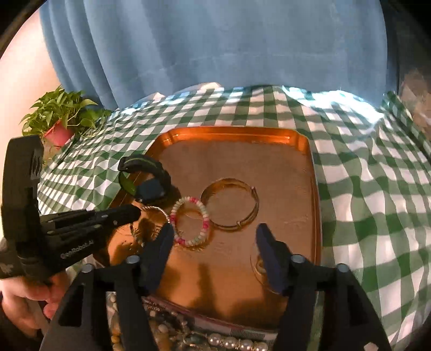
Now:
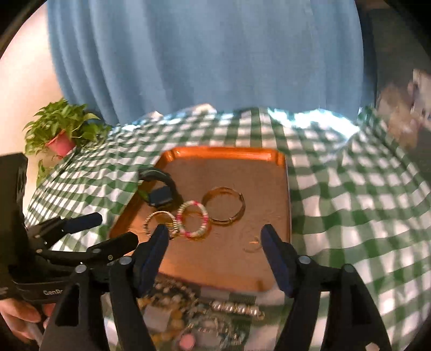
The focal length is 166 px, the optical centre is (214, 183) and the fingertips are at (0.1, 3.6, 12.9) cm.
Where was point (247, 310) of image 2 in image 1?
[253, 348]
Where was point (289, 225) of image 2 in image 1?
[319, 234]
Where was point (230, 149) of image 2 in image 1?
[240, 129]
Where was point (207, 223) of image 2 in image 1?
[207, 229]
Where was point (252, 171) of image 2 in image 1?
[266, 158]
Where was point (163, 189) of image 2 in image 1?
[154, 180]
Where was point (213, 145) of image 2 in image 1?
[219, 125]
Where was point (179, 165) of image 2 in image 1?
[179, 150]
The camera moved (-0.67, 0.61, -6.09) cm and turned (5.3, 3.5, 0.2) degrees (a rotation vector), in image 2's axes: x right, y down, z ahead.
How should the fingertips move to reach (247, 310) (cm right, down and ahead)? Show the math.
Match in image 1: (253, 348)
Lens distortion: too large to triangulate
Depth ~ 12.8 cm
Right of the camera ~ 3.3 cm
Down from the camera ~ 12.7 cm
Offset = (right, down, depth) - fingertips = (3.3, 12.7, 12.8) - (0.1, 3.6, 12.9) = (3.2, 9.1, -0.1) cm
If I closed now, would that point be between the fingertips? no
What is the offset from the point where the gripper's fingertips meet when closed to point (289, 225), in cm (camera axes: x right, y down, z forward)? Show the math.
Match in image 1: (319, 234)
Lens distortion: too large to triangulate
Depth ~ 17.8 cm
Right of the camera ~ 8.9 cm
Down from the camera ~ 5.0 cm
Offset = (right, down, depth) - fingertips = (8.9, 5.0, 17.8) - (0.1, 3.6, 12.9) = (8.8, 1.4, 4.9) cm
If I closed now, would that point be between the fingertips? no
